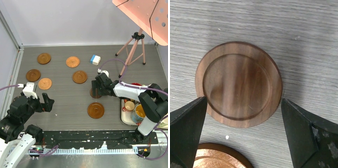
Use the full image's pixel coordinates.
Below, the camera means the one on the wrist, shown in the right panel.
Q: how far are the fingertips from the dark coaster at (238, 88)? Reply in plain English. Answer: Roughly 1.4 centimetres.
